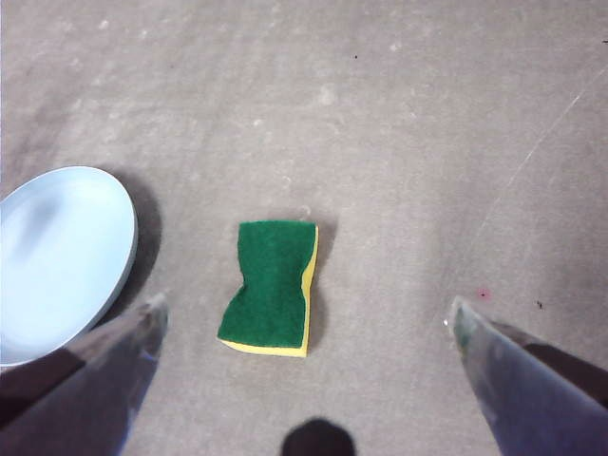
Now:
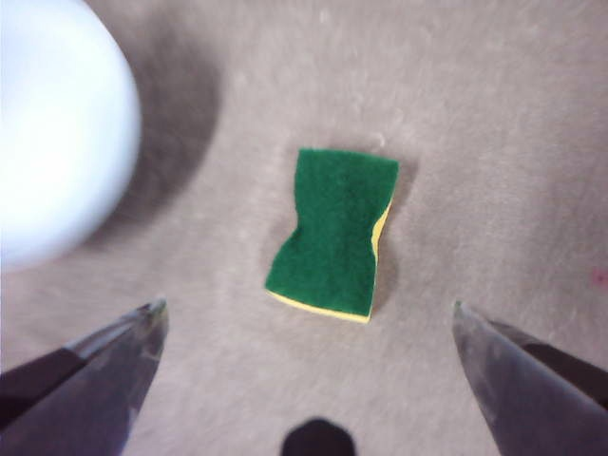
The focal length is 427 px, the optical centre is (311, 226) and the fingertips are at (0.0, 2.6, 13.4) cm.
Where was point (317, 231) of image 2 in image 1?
[257, 285]
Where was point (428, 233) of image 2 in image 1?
[349, 277]
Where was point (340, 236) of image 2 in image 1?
[274, 286]
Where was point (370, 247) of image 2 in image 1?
[300, 292]
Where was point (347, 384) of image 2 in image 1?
[295, 412]
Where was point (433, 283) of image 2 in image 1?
[357, 317]
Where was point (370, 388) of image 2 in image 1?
[314, 412]
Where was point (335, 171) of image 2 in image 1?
[267, 236]
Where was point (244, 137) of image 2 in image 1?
[201, 221]
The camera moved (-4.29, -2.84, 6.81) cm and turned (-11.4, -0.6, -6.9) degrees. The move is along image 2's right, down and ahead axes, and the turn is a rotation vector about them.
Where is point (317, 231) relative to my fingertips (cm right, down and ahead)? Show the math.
Match in image 1: (257, 285)
Lens distortion: small
Without the rotation = (257, 285) rotated by (11.4, 0.6, 6.9) degrees = (260, 193)
Disparity in x = 260 - 317 = -57 px
Pixels from centre = 260 - 311 = -51 px
Depth = (focal length * move right - pixels from centre * move ahead) / disparity = (427 * (-4.29) - (-51) * 6.81) / (-57) = (-1831.83 - (-347.31)) / (-57) = -1484.52 / (-57) = 26.0 cm
Right of the camera = (x - centre x) * depth / focal length = (317 - 311) * 26.0 / 427 = 0.4 cm
Down from the camera = (y - centre y) * depth / focal length = (231 - 226) * 26.0 / 427 = 0.3 cm
Offset = (right, down, depth) - fingertips = (0.4, 0.3, 26.0) - (0.0, 2.6, 13.4) = (0.4, -2.3, 12.6) cm
Is that point where the fingertips would close? no
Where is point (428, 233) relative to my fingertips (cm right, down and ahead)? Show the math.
Match in image 1: (349, 277)
Lens distortion: small
Without the rotation = (349, 277) rotated by (11.4, 0.6, 6.9) degrees = (352, 196)
Disparity in x = 352 - 428 = -76 px
Pixels from centre = 352 - 311 = 41 px
Depth = (focal length * move right - pixels from centre * move ahead) / disparity = (427 * (-4.29) - 41 * 6.81) / (-76) = (-1831.83 - 279.21) / (-76) = -2111.04 / (-76) = 27.8 cm
Right of the camera = (x - centre x) * depth / focal length = (428 - 311) * 27.8 / 427 = 7.6 cm
Down from the camera = (y - centre y) * depth / focal length = (233 - 226) * 27.8 / 427 = 0.5 cm
Offset = (right, down, depth) - fingertips = (7.6, 0.5, 27.8) - (0.0, 2.6, 13.4) = (7.6, -2.1, 14.4) cm
Is that point where the fingertips would close? no
